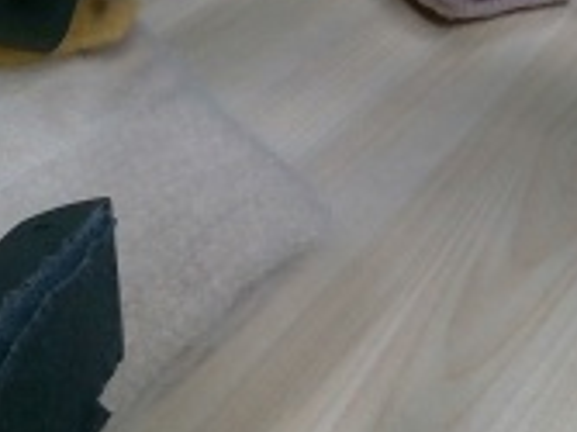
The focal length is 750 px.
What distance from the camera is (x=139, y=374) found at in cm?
16.0

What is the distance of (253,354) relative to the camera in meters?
0.176

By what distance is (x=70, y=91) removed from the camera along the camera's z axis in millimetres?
191

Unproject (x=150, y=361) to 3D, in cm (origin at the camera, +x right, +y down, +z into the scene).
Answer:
(-2.9, 3.1, 16.1)

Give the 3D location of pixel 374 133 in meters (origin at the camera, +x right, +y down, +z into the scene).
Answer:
(0.027, -0.026, 0.231)

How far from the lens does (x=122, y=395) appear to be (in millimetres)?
160

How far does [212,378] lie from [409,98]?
11.9 centimetres

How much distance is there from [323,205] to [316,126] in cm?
3.4

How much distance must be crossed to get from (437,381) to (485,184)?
71 millimetres

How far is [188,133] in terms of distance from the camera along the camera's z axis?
0.191 m

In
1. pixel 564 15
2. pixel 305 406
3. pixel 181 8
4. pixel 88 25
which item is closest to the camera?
pixel 305 406

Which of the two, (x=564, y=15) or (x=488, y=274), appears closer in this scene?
(x=488, y=274)

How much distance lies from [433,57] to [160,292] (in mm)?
144

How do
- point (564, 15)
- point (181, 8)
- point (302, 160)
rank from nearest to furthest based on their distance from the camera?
point (302, 160) < point (181, 8) < point (564, 15)

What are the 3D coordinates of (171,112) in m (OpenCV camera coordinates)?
(-0.030, -0.027, 0.194)

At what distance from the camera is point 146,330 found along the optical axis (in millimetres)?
162

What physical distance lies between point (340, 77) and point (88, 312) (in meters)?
0.174

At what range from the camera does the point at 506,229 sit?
8.34 inches

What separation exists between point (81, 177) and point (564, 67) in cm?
18.1

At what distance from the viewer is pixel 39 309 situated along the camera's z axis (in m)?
0.076

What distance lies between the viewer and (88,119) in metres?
0.187
